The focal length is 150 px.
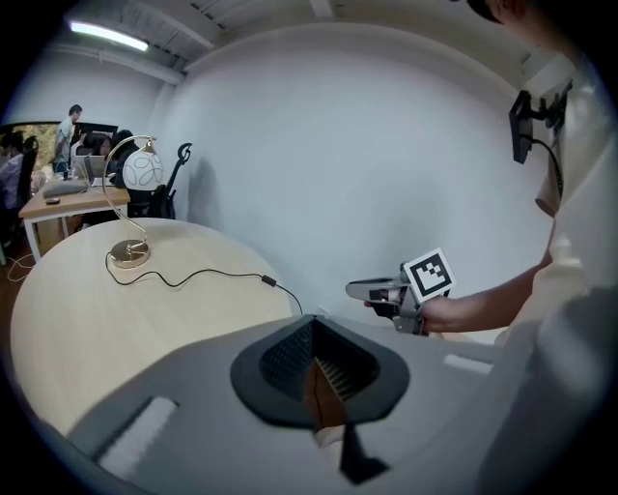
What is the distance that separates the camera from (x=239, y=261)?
0.594 meters

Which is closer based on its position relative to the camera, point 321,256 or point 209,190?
point 321,256

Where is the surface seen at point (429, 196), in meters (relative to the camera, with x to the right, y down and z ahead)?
(0.654, -0.280, 0.659)

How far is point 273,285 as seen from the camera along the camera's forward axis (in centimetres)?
54.6

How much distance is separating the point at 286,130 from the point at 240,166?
447 millimetres

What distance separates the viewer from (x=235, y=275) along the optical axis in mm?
505

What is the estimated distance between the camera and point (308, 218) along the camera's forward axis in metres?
0.910

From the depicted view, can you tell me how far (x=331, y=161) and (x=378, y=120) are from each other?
385mm

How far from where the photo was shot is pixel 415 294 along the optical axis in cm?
19.1

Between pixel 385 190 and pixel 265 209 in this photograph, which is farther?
pixel 265 209

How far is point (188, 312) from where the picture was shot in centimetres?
29.5

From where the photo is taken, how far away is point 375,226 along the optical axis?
79.2cm

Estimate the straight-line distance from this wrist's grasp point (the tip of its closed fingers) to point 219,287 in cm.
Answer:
44.3

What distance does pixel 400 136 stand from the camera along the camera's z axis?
63.7 cm

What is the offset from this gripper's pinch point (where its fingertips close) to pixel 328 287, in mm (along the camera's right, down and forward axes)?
(111, 221, 855)

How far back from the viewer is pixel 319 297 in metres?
1.004

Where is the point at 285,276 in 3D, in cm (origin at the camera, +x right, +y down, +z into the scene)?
(-19.1, 21.4, 105.6)

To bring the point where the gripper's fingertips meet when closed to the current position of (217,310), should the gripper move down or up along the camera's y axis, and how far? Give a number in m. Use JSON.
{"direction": "down", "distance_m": 0.124}

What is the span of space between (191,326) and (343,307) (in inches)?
35.14

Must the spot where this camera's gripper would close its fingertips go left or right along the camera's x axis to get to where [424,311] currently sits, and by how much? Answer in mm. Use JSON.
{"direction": "right", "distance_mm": 180}

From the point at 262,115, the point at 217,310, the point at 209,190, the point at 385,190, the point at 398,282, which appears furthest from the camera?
the point at 209,190

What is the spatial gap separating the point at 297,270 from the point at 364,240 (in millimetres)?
489

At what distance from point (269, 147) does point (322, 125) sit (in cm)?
38.7

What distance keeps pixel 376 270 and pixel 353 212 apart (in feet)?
1.226

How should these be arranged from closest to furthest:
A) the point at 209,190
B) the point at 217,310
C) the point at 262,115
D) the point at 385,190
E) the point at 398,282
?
1. the point at 398,282
2. the point at 217,310
3. the point at 385,190
4. the point at 262,115
5. the point at 209,190

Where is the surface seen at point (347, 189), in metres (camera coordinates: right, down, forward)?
(0.207, -0.330, 0.800)
